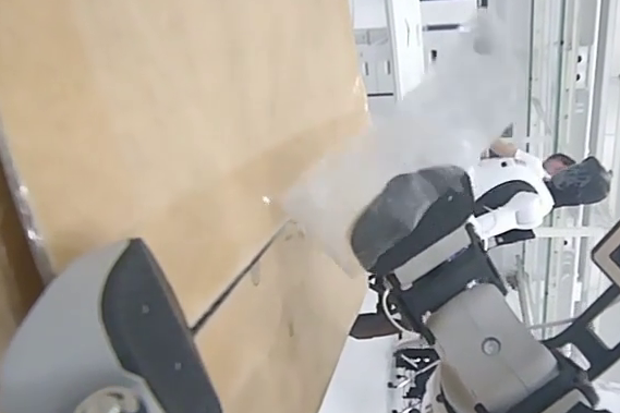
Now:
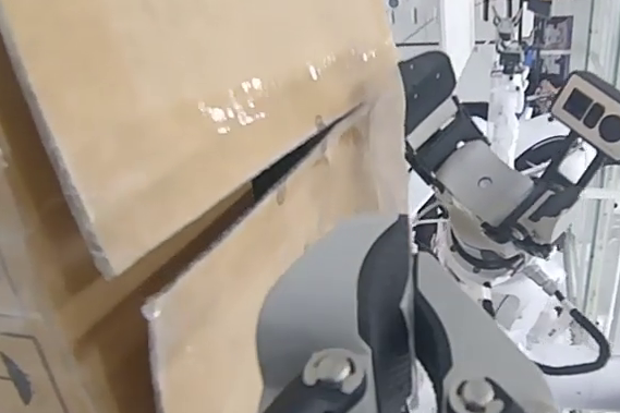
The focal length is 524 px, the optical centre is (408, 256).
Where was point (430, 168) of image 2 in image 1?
moved
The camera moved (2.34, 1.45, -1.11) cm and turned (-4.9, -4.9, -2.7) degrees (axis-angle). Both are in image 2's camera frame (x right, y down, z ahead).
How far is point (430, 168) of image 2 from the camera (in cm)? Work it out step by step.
Match in image 1: it moved, so can't triangulate
Estimated depth: about 33.1 cm
